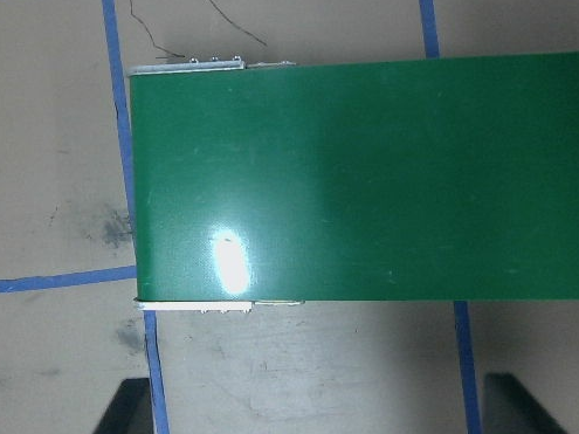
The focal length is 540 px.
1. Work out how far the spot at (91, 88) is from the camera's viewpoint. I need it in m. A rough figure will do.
0.42 meters
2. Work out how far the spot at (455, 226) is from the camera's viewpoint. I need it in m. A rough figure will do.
0.34 meters
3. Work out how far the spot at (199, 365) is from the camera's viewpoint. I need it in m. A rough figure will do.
0.43 meters
